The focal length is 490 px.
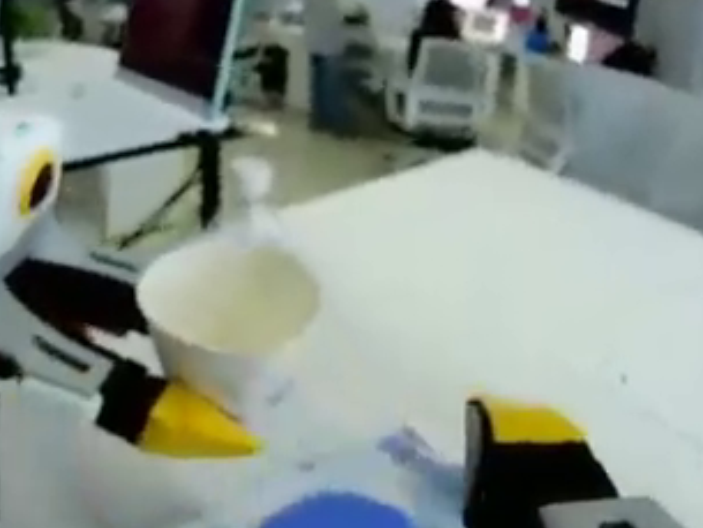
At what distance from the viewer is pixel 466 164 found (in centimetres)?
99.0

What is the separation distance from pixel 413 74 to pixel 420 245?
2441 mm

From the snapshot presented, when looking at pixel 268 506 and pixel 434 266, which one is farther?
pixel 434 266

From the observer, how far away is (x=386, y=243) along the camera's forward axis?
25.53 inches

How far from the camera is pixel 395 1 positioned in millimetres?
4791

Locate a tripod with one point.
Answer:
(210, 174)

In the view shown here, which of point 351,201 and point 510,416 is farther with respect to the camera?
point 351,201

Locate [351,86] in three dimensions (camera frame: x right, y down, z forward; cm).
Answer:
(3.5, -133.2, 355.3)

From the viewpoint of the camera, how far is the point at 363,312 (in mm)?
510

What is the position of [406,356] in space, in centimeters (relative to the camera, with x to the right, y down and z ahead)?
(5.4, 8.7, 45.5)

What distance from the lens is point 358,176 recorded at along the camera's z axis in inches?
120.45

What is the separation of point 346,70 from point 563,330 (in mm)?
3368

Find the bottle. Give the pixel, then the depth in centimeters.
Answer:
[254, 192], 34.2 centimeters

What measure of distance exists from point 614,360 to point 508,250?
24.3 cm

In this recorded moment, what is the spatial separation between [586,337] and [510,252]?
19.4 cm

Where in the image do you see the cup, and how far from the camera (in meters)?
[229,312], 0.206 meters

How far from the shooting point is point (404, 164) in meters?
3.24

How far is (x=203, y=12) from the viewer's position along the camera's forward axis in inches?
20.28

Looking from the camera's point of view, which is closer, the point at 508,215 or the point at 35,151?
the point at 35,151

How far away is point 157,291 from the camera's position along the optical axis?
0.19 m
